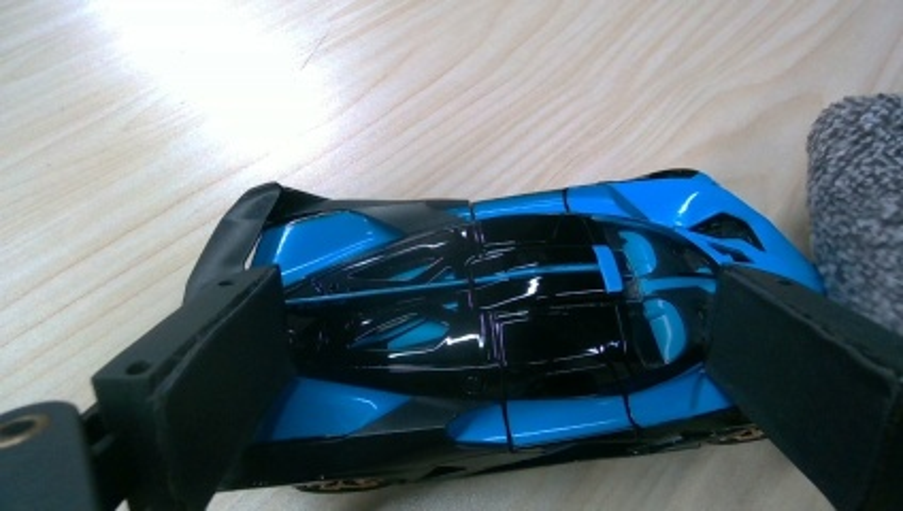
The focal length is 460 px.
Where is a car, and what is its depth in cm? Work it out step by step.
Pixel: (497, 320)
Edges: (500, 200), (511, 468)
Size in the image = sqrt((511 - 500)^2 + (468 - 200)^2) = 268 px
Actual size: about 5.9 cm
Depth = focal length * actual size / size in the image = 460 * 5.9 / 268 = 10.1 cm
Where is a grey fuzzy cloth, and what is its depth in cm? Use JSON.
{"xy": [867, 137], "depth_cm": 10.7}
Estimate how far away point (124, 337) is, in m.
0.129
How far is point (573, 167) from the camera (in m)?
0.161
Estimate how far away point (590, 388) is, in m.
0.096
